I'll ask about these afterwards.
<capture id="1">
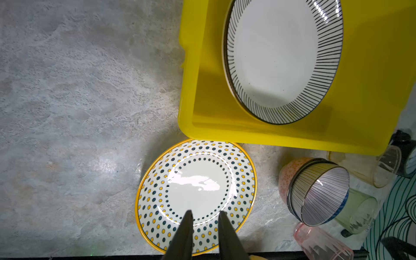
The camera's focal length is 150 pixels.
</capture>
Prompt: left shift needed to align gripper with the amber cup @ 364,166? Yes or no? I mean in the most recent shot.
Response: No

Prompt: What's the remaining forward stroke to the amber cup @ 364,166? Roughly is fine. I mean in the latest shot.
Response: About 16 cm

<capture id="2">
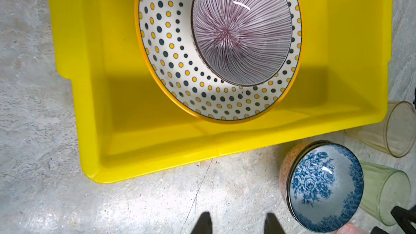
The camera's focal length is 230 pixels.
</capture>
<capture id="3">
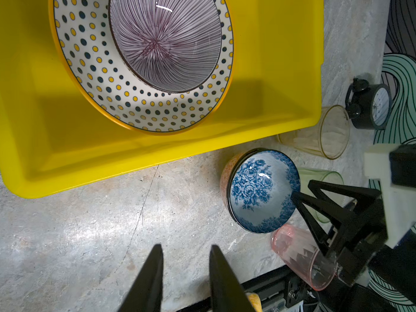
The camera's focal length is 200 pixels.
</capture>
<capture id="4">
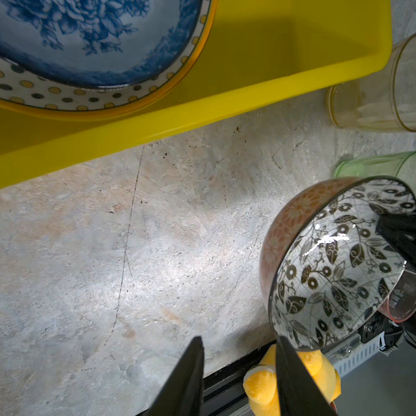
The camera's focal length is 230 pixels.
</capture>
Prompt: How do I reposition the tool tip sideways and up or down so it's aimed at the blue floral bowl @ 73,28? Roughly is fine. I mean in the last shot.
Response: Left: 9 cm, up: 12 cm

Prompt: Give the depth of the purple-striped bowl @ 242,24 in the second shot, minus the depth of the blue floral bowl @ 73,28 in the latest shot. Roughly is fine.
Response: 14 cm

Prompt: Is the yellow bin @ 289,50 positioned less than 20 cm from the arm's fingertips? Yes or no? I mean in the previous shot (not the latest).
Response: No

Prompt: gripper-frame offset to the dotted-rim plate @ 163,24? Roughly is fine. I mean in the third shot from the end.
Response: Left: 7 cm, up: 4 cm, forward: 18 cm

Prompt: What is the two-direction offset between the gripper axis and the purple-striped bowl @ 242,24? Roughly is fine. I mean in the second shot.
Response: Right: 1 cm, up: 3 cm

